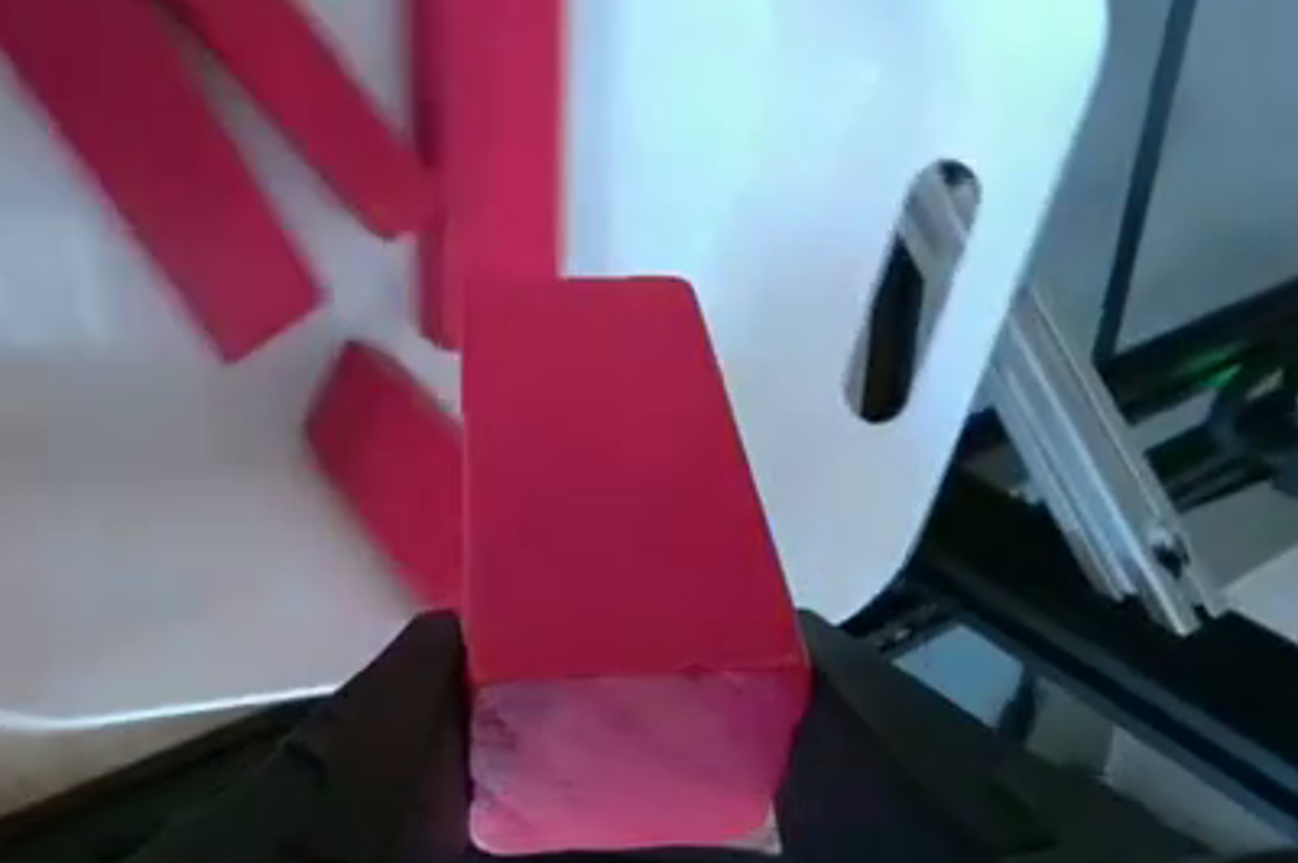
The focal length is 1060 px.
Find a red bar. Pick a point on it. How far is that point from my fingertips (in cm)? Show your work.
Where the fingertips would meet: pixel (620, 670), depth ≈ 11.0 cm
Red bar: pixel (56, 1), depth ≈ 16.8 cm
Ahead = object depth - fingertip depth = 16.8 - 11.0 = 5.8 cm
Right of the fingertips ≈ -8.5 cm
Down from the fingertips ≈ -9.7 cm
Straight-line distance = sqrt(ahead^2 + right^2 + down^2) = sqrt(5.8^2 + (-8.5)^2 + (-9.7)^2) = 14.1 cm
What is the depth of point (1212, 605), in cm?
26.9
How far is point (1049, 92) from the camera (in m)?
0.199
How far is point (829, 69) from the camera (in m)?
0.231
